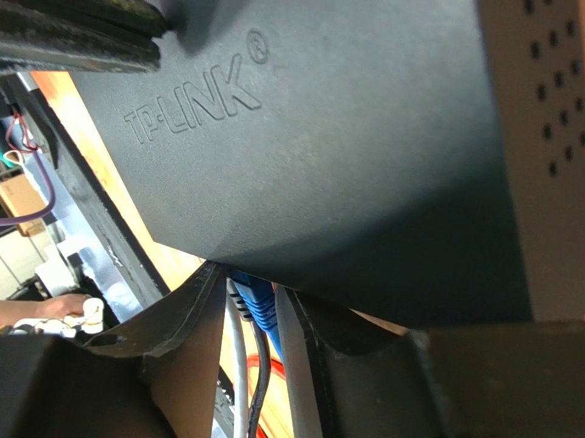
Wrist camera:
With pixel [539, 218] as zero, what's the depth of pixel [282, 154]?
1: 49 millimetres 2: 106 millimetres 3: 23 millimetres
3
depth check: pixel [107, 90] vs pixel [155, 264], which is farther
1: pixel [155, 264] 2: pixel [107, 90]
1
Could you tell me how far apart pixel [184, 38] and the blue plug at [257, 315] really are?
1: 94 millimetres 2: 44 millimetres
1
what is distance of the blue plug at [257, 315] to the camera
1: 139 millimetres 2: 558 millimetres 3: 221 millimetres 4: 351 millimetres
1
Q: distance between pixel [539, 218] and pixel [282, 154]?
1: 9 millimetres 2: 41 millimetres 3: 89 millimetres 4: 19 millimetres
2
